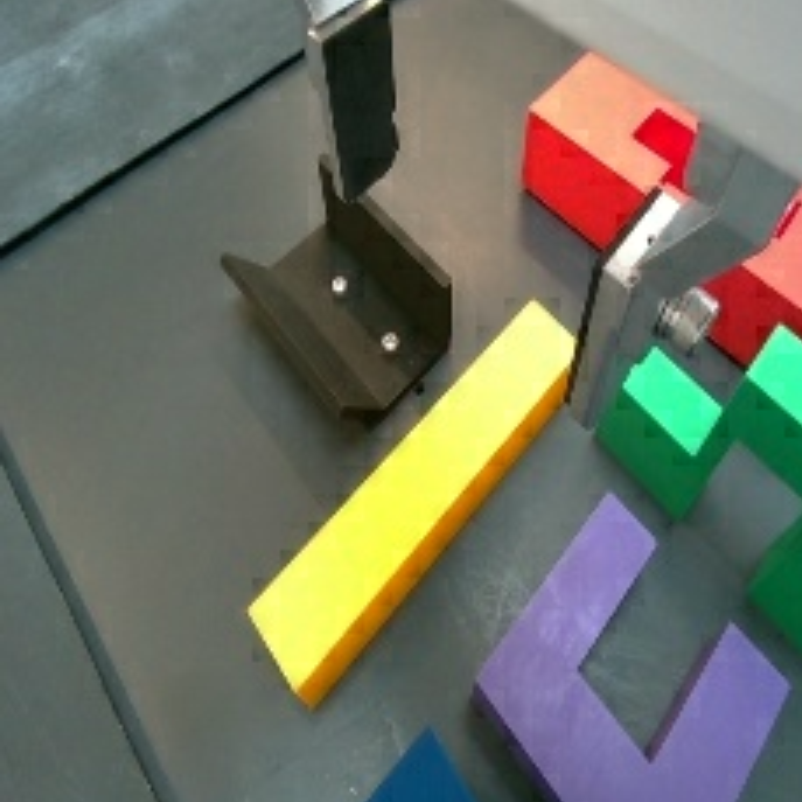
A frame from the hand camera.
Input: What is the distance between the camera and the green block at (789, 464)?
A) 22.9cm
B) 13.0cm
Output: A)
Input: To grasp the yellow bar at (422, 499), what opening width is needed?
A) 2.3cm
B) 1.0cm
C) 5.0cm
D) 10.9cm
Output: C)
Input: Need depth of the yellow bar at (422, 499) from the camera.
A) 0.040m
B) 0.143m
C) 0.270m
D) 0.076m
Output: C)
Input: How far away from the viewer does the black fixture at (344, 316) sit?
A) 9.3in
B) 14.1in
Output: B)
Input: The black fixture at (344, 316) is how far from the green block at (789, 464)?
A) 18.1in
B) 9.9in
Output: B)
